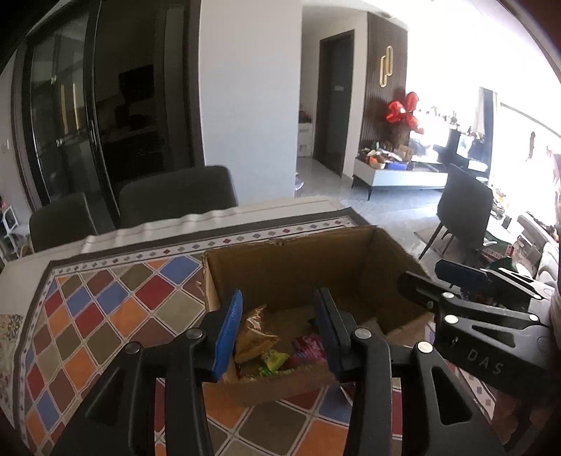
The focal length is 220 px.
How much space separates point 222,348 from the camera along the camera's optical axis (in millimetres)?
75

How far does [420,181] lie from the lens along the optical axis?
7.614 feet

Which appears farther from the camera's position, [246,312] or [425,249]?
[425,249]

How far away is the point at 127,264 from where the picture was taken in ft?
1.340

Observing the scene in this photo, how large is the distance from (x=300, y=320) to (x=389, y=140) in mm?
2719

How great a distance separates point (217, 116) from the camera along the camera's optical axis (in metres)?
1.048

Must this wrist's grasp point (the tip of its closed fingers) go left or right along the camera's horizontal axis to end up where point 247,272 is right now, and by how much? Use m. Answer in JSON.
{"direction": "left", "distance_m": 0.036}

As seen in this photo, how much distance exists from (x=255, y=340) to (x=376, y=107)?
263.3 centimetres

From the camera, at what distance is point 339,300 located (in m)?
0.343

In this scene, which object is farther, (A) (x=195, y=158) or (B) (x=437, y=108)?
(B) (x=437, y=108)

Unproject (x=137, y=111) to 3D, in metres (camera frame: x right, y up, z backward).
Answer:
(-2.038, 1.844, -2.235)

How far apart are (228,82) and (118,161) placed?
253.4 cm

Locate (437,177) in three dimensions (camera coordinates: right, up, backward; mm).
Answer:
(2282, 873, -2379)

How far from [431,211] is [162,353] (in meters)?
2.875

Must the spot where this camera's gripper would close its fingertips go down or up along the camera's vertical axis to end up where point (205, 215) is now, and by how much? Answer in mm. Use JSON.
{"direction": "up", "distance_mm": 97}

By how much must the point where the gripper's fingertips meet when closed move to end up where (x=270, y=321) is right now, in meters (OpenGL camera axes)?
(-0.011, -0.091, -0.181)

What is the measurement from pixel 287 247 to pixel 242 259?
0.177 ft

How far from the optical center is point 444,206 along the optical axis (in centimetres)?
108.3

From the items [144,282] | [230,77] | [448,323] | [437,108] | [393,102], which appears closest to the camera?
[448,323]

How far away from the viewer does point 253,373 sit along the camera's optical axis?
0.243 meters

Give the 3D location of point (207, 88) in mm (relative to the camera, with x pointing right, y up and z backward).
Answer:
(-382, 821, -927)

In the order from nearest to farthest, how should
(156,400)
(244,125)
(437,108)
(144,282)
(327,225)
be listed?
1. (156,400)
2. (144,282)
3. (327,225)
4. (244,125)
5. (437,108)

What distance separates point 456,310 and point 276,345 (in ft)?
0.828

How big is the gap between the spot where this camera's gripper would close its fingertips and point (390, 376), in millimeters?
87

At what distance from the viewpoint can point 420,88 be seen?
184.6 centimetres

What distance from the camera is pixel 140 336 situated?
0.906ft

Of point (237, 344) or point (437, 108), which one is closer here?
point (237, 344)
